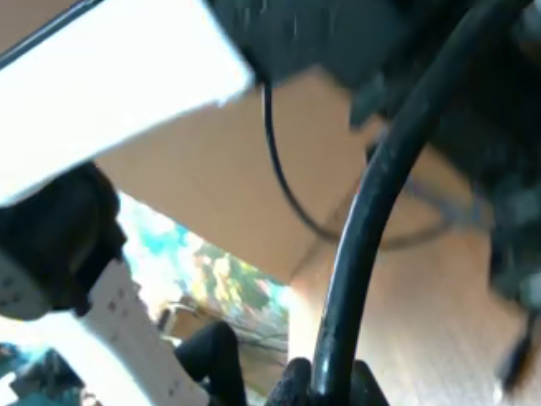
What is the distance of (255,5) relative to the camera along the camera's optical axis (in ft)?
0.584

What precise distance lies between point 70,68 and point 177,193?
0.820 metres

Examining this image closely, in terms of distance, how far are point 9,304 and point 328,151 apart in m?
0.736

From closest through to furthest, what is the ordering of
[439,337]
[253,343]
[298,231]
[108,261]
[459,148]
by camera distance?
[459,148], [108,261], [439,337], [298,231], [253,343]

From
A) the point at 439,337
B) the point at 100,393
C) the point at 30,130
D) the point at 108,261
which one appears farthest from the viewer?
the point at 439,337

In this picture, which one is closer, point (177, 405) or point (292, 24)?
point (292, 24)

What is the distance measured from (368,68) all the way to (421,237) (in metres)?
0.466

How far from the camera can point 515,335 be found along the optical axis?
0.381 metres

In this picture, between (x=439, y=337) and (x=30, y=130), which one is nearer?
(x=30, y=130)

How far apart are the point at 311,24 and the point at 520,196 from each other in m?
0.111

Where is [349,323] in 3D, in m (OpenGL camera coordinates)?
(0.013, -0.019, -0.084)

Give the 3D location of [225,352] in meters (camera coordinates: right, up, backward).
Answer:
(-0.153, -0.533, -1.957)

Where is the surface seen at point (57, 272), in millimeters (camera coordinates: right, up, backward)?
(-120, -39, -320)

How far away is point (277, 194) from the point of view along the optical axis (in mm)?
1029

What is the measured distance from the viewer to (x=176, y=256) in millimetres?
3134

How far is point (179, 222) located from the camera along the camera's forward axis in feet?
3.476

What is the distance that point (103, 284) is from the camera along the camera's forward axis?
367 millimetres

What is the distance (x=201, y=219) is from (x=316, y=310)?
339 millimetres

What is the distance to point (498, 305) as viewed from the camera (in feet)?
1.372

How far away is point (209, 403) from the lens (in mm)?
492

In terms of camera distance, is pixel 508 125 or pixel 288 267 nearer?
pixel 508 125

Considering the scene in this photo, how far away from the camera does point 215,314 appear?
3.194m

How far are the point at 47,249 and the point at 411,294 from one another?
37.8 cm
